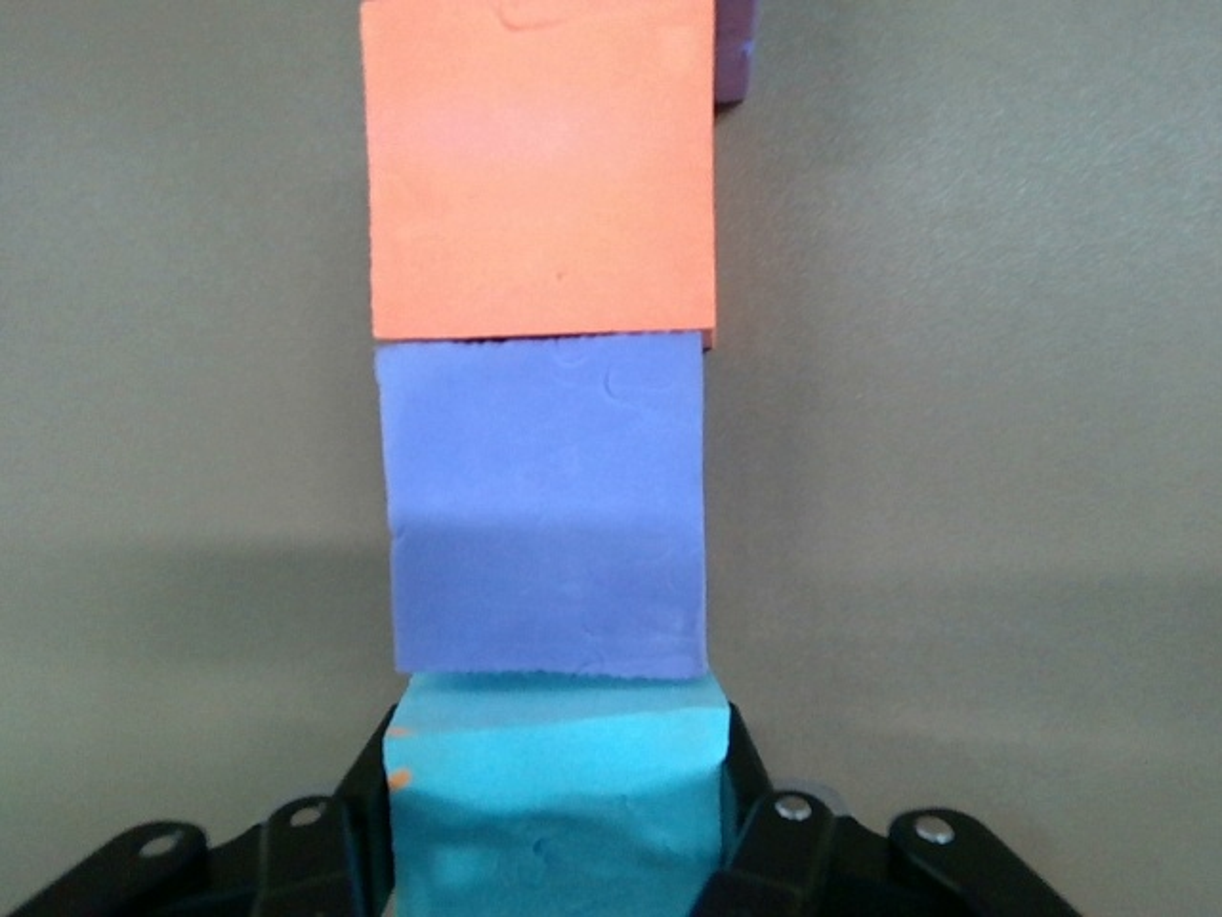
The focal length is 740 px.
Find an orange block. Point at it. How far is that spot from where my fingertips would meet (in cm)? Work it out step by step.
Where the fingertips would meet: at (567, 730), depth ≈ 16.4 cm
Orange block: at (541, 128), depth ≈ 12.6 cm
Forward = object depth - fingertip depth = 12.6 - 16.4 = -3.8 cm
Right of the fingertips ≈ -0.2 cm
Down from the fingertips ≈ -11.7 cm
Straight-line distance = √(forward² + right² + down²) = √((-3.8)² + (-0.2)² + (-11.7)²) = 12.3 cm
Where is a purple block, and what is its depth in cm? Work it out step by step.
Location: (545, 486)
Opposite edges: (539, 340), (543, 669)
Span in the image = √((543 - 539)² + (669 - 340)²) = 329 px
Physical span ≈ 5.9 cm
Depth = focal length · physical span / span in the image = 740 · 5.9 / 329 = 13.3 cm
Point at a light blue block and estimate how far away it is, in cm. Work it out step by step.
Location: (554, 793)
Opposite edges: (392, 795), (718, 795)
Span in the image = 718 - 392 = 326 px
Physical span ≈ 5.6 cm
Depth = focal length · physical span / span in the image = 740 · 5.6 / 326 = 12.7 cm
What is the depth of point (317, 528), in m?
0.199
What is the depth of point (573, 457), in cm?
13.1
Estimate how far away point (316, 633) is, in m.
0.202
